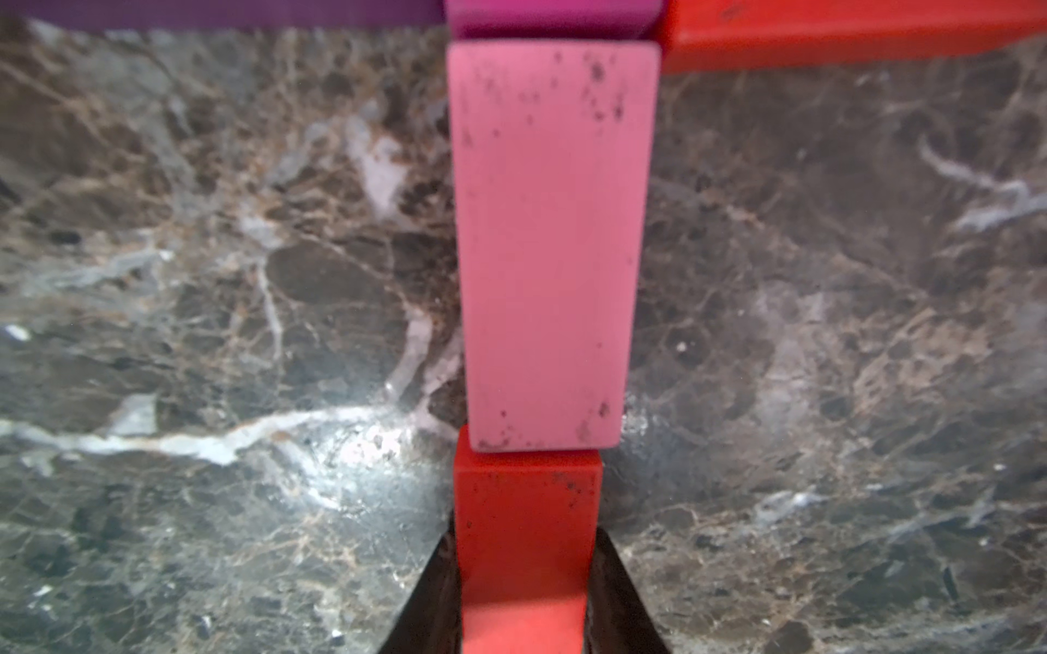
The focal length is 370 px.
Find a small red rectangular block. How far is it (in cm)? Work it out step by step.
Location: (525, 496)
Edge pixels: (456, 538), (591, 553)
Size in the image = √((591 - 456)² + (553 - 538)²) = 136 px
Physical size ≈ 2.9 cm
Distance = focal length × physical size / size in the image = 370 × 2.9 / 136 = 7.9 cm
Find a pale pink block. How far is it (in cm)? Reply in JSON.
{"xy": [558, 369], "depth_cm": 6.4}
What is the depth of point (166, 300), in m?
0.07
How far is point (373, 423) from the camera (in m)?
0.08
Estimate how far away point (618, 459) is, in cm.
9.0
